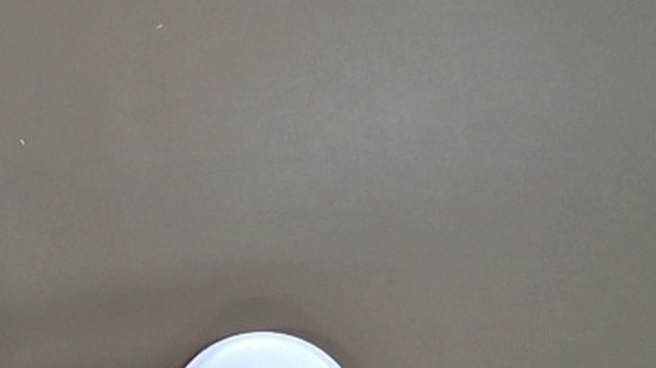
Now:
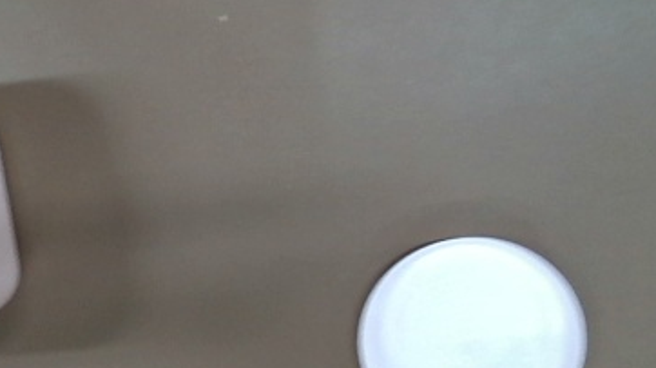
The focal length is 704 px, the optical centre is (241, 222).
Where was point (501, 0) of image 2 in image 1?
[265, 119]
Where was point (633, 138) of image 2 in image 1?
[389, 234]
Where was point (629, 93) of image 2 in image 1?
[382, 195]
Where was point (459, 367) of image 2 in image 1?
out of view
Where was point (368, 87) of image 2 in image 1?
[157, 200]
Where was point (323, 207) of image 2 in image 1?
[124, 311]
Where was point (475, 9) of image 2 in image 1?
[244, 128]
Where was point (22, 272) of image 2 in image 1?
out of view
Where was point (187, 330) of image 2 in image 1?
out of view
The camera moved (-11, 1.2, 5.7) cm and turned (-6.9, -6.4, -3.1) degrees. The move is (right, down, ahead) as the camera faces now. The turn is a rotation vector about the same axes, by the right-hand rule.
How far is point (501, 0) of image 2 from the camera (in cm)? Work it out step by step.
Same point in image 1: (265, 119)
Lens distortion: small
Corrected for the turn = (265, 119) rotated by (6.9, 6.4, 3.1) degrees = (354, 32)
Parallax in x = 354 − 501 = -147 px
Pixels from centre = 354 − 241 = 113 px
Depth = (focal length × move right − pixels from centre × move ahead) / parallax = (704 × (-11) − 113 × 5.7) / (-147) = (-7744 − 644.1) / (-147) = -8388.1 / (-147) = 57.1 cm
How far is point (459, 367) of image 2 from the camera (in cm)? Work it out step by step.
Same point in image 1: out of view, so can't triangulate
Estimated depth ≈ 61.1 cm
